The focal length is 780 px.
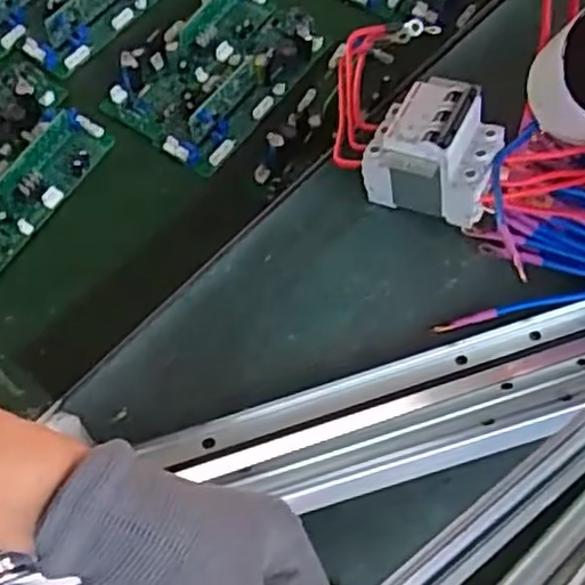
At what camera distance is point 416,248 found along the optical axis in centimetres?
53.4

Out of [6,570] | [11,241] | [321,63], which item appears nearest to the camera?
[6,570]

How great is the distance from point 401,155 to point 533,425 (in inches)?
7.21

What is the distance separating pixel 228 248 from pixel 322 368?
102 millimetres

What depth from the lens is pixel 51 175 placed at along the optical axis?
2.045ft

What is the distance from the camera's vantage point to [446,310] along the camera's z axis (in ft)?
1.689

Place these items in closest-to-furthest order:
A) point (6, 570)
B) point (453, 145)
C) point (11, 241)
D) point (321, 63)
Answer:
point (6, 570) → point (453, 145) → point (11, 241) → point (321, 63)

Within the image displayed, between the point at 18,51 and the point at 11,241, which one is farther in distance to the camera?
the point at 18,51

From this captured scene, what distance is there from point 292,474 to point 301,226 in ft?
0.589

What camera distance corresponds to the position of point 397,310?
515 millimetres

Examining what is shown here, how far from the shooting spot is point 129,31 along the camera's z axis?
693 millimetres

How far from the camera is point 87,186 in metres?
0.629

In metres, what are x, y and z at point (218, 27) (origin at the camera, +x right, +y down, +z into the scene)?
(-0.064, -0.228, 0.677)

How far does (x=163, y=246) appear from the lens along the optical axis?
0.610m

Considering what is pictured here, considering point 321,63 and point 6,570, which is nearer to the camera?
point 6,570

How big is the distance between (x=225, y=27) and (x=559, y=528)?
48.1 cm

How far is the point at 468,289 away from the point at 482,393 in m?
0.082

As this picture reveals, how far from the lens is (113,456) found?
32.1 centimetres

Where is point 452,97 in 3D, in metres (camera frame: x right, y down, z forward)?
(0.100, -0.122, 0.492)

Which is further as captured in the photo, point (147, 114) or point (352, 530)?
point (147, 114)

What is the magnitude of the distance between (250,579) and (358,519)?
0.151 meters

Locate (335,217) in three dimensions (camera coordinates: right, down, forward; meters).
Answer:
(0.030, -0.052, 0.546)

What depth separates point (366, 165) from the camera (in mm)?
521
